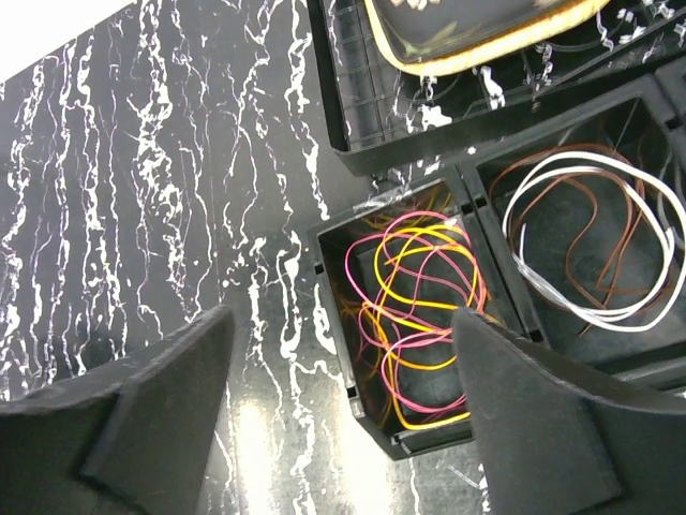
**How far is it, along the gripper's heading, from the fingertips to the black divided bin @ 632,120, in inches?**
6.1 inches.

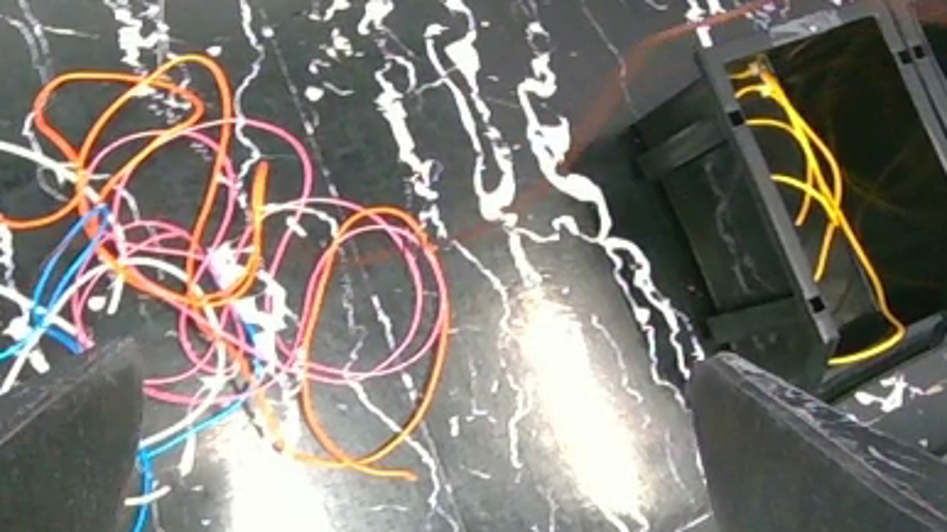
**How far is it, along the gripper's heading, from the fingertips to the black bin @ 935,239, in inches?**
9.4 inches.

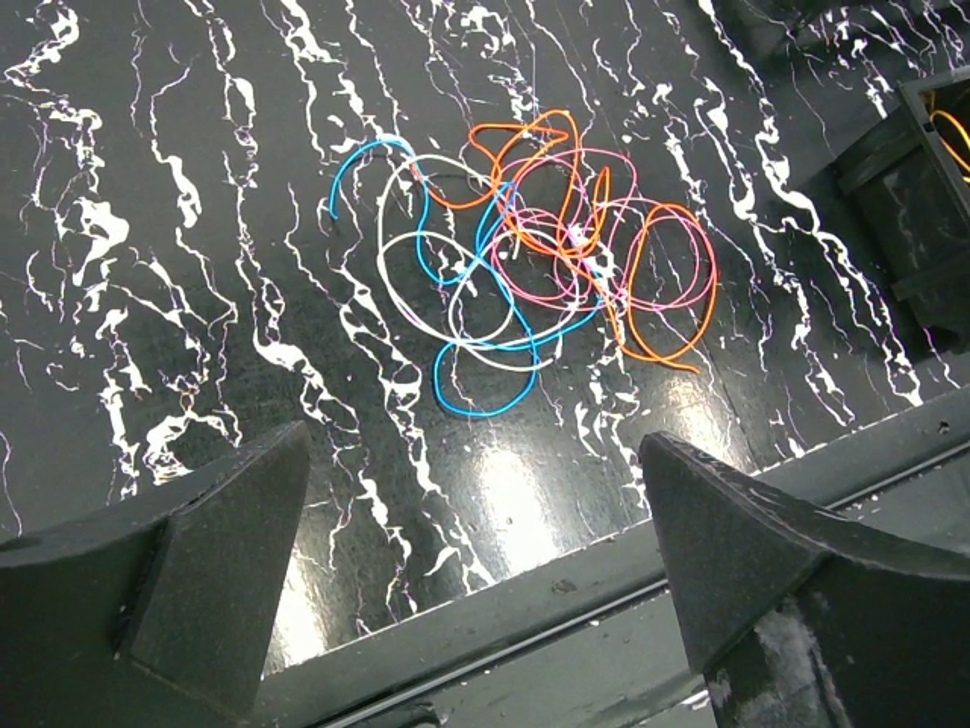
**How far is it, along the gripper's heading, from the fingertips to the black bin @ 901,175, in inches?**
11.2 inches.

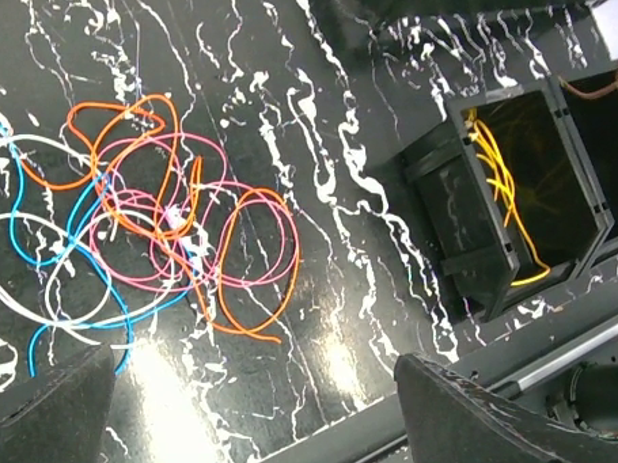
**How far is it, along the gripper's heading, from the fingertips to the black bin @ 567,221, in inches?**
11.1 inches.

